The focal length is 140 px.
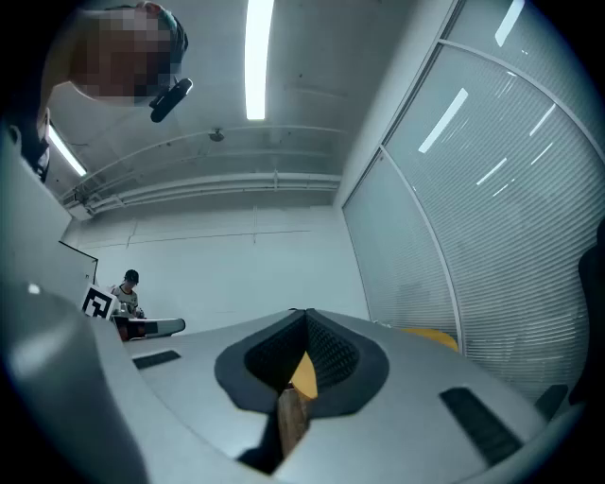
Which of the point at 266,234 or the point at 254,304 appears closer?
the point at 254,304

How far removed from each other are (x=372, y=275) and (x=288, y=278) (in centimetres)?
108.2

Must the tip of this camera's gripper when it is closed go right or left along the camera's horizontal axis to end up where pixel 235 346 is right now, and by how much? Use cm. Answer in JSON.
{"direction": "left", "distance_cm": 2.4}

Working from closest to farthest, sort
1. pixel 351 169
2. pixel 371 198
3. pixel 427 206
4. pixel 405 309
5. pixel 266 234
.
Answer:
pixel 427 206, pixel 405 309, pixel 371 198, pixel 351 169, pixel 266 234

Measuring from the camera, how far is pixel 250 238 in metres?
2.090

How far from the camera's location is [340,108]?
5.767ft

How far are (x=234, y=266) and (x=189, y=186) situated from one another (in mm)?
1391

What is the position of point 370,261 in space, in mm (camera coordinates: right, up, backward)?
(786, -274, -1625)

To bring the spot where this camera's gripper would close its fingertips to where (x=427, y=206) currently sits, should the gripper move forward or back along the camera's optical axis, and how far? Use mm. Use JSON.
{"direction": "forward", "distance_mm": 747}

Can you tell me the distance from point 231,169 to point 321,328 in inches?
115.28

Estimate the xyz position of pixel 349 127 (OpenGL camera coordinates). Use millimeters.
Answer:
(643, 1620, -1715)

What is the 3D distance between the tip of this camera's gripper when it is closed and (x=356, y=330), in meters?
0.052

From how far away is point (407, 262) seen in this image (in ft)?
3.505

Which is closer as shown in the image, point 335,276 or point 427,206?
point 427,206

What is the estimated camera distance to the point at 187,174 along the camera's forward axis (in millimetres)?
2076

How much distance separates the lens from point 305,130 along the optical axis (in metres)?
2.192

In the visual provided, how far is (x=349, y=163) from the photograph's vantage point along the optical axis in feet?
6.151

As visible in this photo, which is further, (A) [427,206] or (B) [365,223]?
(B) [365,223]

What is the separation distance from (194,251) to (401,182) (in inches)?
107.24

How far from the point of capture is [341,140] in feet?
6.531

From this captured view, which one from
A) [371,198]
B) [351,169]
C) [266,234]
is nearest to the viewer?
[371,198]

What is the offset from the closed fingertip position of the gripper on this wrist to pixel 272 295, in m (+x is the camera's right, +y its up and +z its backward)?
(-0.415, -0.691, -1.667)

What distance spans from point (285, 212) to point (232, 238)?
96.6 centimetres

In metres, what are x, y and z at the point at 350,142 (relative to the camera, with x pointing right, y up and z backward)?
(0.646, 1.379, -1.765)

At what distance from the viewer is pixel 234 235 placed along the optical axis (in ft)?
6.773

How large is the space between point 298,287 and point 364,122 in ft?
7.508

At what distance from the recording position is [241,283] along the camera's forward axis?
5.835ft
